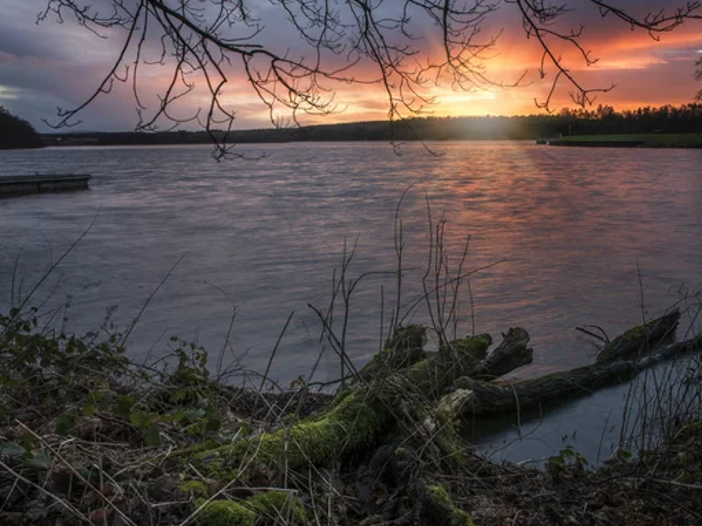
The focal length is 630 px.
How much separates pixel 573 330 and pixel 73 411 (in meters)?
9.12

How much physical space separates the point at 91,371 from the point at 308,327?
19.4 feet

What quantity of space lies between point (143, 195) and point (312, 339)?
33.6 meters

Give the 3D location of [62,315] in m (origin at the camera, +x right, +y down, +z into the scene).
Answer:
(-5.29, 0.96, 11.33)

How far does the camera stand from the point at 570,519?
3321 mm

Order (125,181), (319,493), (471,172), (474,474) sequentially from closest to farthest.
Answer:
(319,493)
(474,474)
(125,181)
(471,172)

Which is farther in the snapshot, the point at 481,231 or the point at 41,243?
the point at 481,231

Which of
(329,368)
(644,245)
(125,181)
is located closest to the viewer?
(329,368)

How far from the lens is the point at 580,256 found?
18.8 metres

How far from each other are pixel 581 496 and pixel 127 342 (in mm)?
7598

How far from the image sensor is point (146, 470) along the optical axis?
9.39ft

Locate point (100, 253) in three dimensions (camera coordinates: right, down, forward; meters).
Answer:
(-7.85, -0.30, 19.43)

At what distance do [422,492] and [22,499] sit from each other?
182cm

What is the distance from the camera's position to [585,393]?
7394 mm

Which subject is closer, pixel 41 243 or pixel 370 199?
pixel 41 243

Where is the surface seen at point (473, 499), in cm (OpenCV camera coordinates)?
(68, 132, 353)

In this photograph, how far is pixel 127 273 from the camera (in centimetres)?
1637

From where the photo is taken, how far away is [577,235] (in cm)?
2302

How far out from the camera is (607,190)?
39.7 meters

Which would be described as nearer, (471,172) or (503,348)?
(503,348)

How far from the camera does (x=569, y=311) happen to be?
12228 millimetres

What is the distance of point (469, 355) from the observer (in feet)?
21.1

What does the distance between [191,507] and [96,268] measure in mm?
15698
